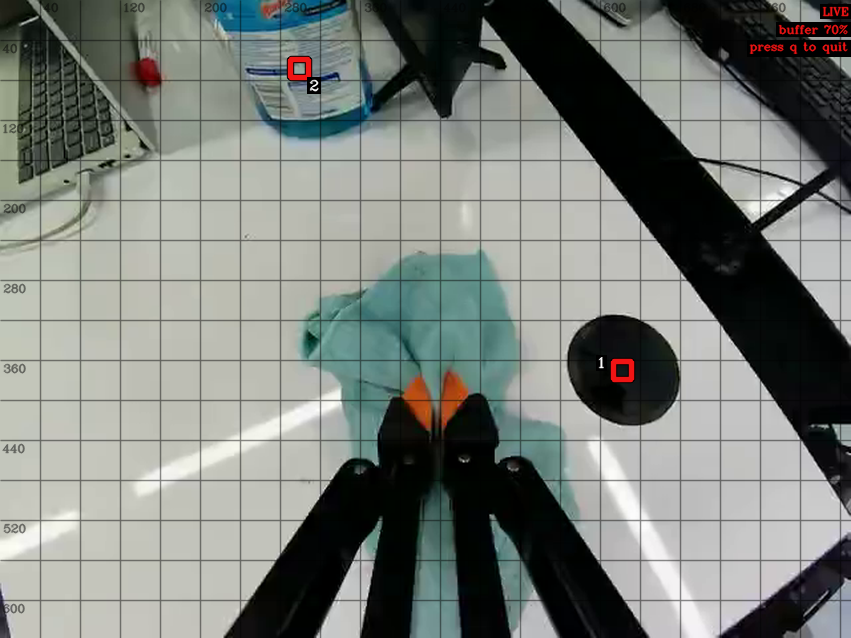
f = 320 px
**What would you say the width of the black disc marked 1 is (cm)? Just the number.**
9.0

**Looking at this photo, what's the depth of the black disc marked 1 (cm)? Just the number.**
25.4

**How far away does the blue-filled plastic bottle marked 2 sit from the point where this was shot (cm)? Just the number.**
25.5

